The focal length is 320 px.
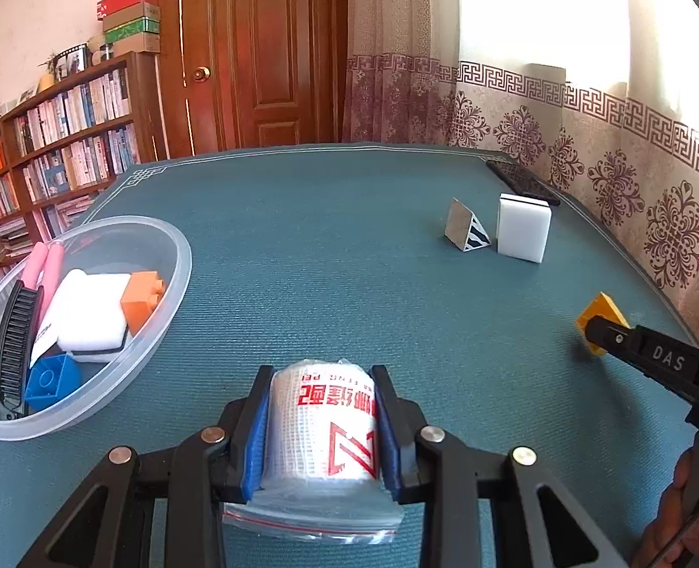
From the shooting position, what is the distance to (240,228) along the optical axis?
0.941 feet

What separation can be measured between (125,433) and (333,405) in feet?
0.415

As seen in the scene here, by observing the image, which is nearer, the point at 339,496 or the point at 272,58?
the point at 339,496

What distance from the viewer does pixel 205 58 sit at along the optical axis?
93.8 cm

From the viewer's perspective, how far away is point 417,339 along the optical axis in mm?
189

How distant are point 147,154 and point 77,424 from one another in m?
1.206

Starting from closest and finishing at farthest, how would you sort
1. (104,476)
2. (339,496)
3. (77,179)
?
(104,476) < (339,496) < (77,179)

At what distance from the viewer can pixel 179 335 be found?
0.588 feet

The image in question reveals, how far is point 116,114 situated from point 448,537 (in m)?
1.445

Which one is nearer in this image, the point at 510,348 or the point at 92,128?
the point at 510,348

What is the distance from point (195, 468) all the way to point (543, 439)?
16.8cm

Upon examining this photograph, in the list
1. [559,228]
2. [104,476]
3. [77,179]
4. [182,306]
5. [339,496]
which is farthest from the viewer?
[77,179]

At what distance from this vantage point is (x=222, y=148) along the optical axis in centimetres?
119.2

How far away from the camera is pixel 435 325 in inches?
7.85

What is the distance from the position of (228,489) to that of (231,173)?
0.433 meters

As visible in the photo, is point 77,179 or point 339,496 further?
point 77,179

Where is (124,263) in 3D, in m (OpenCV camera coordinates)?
(-0.196, -0.020, 0.226)

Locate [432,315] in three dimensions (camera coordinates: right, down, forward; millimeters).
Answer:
(56, 21, 207)

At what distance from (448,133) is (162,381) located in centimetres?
86.2

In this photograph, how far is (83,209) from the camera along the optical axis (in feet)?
3.394

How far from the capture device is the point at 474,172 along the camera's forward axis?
0.461 meters

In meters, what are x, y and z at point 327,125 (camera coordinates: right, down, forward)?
(-0.081, -0.682, 1.235)

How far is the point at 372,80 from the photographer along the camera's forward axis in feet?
2.511
